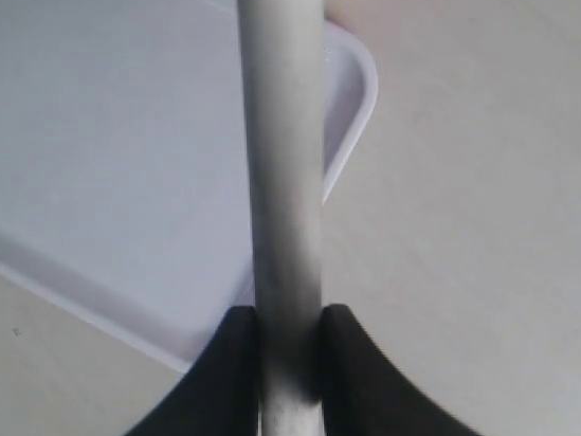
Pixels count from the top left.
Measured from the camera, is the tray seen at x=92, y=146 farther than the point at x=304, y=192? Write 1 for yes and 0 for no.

1

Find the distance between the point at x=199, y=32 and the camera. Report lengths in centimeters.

approximately 26.5 cm

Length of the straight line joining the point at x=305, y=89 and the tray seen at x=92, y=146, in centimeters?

approximately 21.9 cm

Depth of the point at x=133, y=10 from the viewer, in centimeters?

approximately 26.6 cm

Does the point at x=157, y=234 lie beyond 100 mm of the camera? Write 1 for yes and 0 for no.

1

